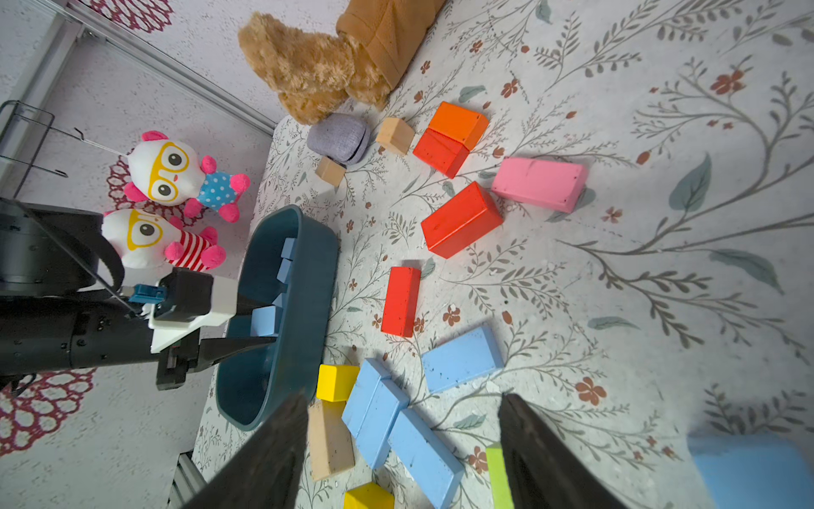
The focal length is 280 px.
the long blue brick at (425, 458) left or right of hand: Right.
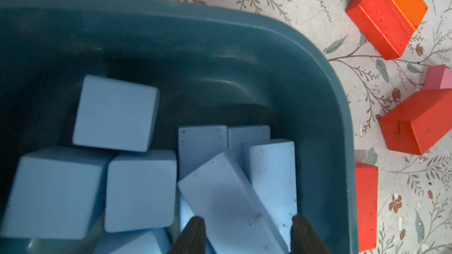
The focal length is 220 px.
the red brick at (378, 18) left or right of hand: Right.
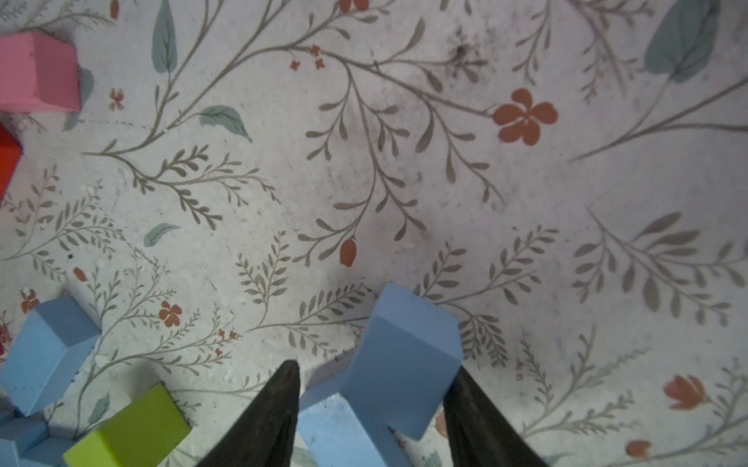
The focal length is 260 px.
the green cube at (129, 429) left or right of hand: Left.
